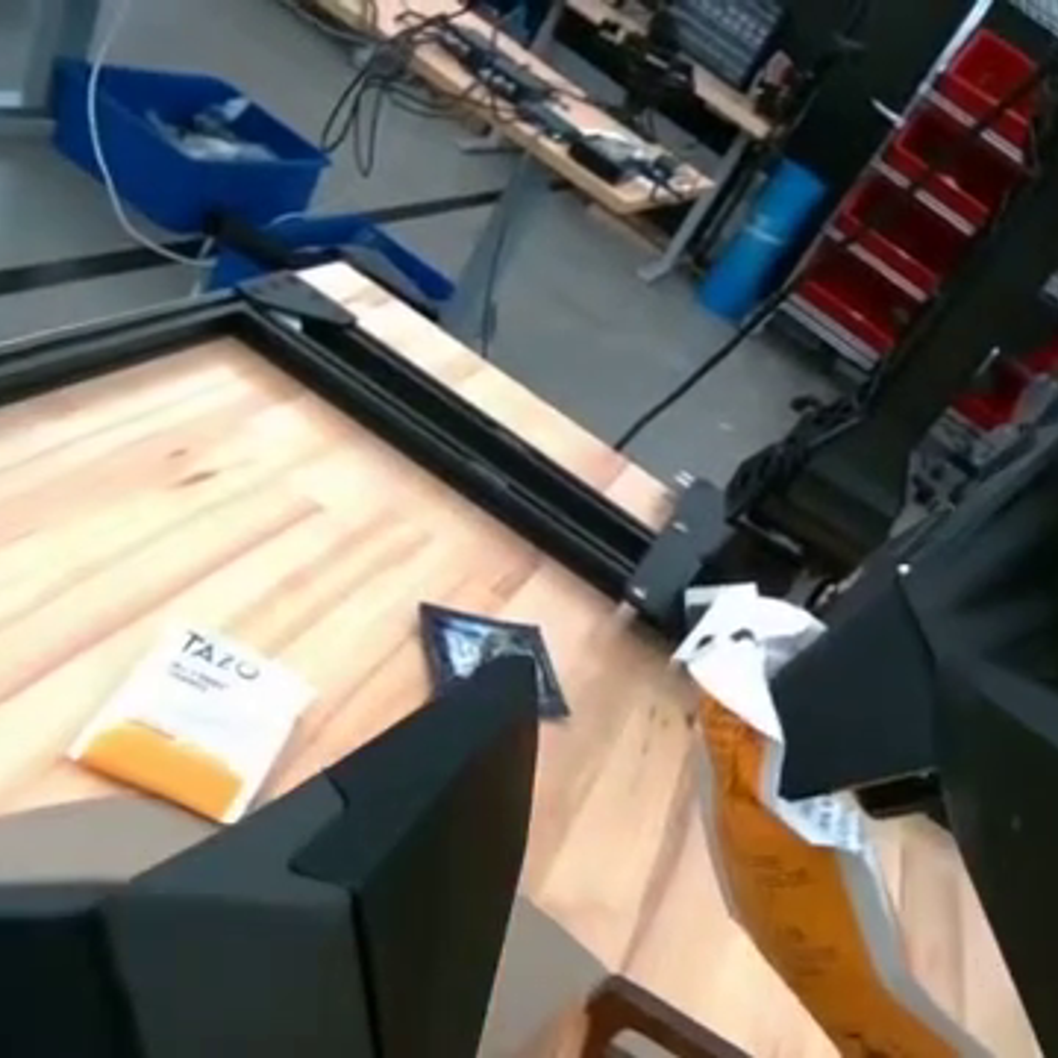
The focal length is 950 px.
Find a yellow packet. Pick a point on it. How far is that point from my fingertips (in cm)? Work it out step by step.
Where the fingertips would meet: at (742, 704), depth ≈ 11.0 cm
Yellow packet: at (186, 736), depth ≈ 37.4 cm
Ahead = object depth - fingertip depth = 37.4 - 11.0 = 26.4 cm
Right of the fingertips ≈ -19.5 cm
Down from the fingertips ≈ 5.9 cm
Straight-line distance = √(ahead² + right² + down²) = √(26.4² + (-19.5)² + 5.9²) = 33.3 cm
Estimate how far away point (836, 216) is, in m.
3.904
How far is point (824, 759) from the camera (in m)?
0.139
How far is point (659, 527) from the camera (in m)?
0.694
